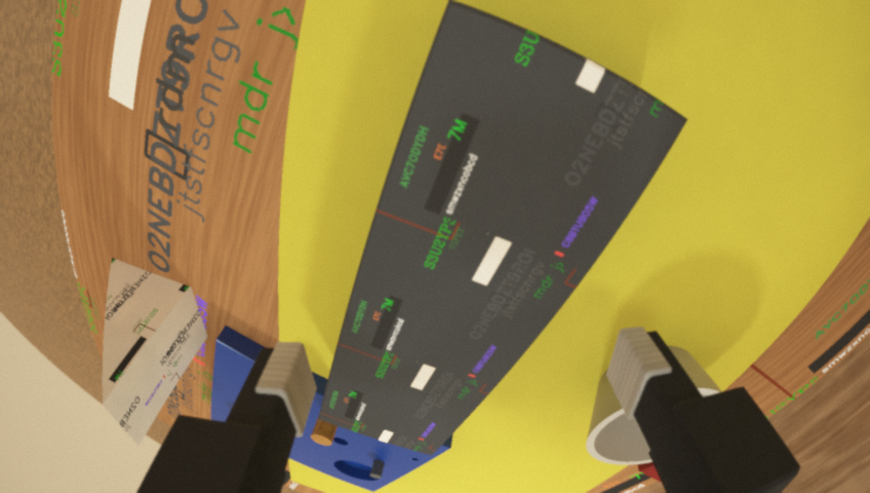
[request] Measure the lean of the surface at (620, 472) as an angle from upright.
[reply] 86°.
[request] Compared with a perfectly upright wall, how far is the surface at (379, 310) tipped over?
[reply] 90°.
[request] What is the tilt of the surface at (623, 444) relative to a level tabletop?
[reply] 74°.
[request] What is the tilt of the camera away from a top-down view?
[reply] 36°.
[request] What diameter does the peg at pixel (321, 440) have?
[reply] 0.013 m.
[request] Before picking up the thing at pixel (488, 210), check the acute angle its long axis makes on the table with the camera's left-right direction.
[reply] 70°.
